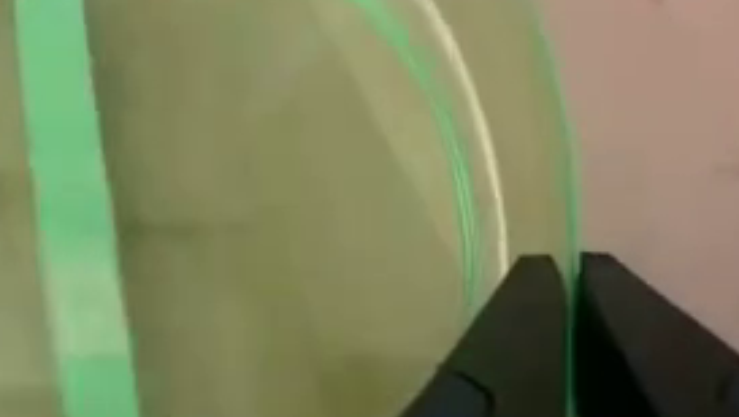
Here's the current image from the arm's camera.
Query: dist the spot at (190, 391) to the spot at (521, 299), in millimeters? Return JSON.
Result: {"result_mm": 65}
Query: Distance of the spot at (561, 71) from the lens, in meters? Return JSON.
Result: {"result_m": 0.134}
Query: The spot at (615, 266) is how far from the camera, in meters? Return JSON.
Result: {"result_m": 0.099}
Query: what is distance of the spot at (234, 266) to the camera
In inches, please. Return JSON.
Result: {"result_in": 5.4}
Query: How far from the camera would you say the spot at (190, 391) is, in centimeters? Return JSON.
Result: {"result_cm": 13.6}
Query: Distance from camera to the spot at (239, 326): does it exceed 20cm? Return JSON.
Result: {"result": false}
